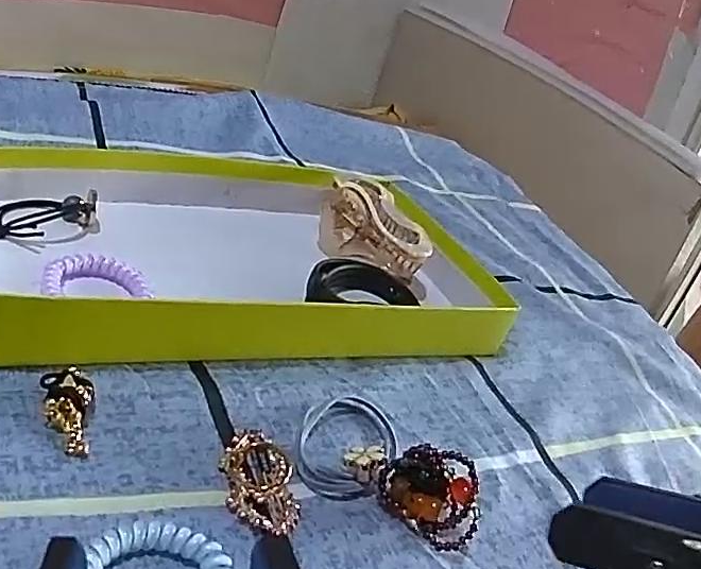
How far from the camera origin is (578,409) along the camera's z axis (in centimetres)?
36.6

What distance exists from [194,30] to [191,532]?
1.44 m

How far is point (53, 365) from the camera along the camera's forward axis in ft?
0.77

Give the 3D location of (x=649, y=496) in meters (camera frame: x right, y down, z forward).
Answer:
(0.115, 0.070, 0.214)

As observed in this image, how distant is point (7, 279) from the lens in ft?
0.88

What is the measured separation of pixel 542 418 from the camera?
33.6cm

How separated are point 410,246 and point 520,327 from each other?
102 millimetres

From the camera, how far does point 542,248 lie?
58.8cm

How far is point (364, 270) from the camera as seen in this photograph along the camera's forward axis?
1.198 ft

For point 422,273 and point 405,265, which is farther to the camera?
point 422,273

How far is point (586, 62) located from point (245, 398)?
116.8 cm

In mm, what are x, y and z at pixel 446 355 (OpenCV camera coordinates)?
(53, 37, 352)

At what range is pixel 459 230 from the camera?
20.93 inches

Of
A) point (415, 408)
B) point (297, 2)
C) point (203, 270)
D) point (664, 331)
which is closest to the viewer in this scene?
point (415, 408)

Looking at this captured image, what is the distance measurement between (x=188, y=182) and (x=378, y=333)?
0.16 m

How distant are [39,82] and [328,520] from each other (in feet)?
1.53

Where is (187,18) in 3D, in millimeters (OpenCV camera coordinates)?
(-340, -629, 1404)

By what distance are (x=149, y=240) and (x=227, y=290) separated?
0.06 meters

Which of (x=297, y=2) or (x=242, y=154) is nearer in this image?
(x=242, y=154)

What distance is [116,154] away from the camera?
35.2 cm

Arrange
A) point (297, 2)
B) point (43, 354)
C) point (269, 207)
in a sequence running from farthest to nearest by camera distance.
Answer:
point (297, 2), point (269, 207), point (43, 354)

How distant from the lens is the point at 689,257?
97.5 cm
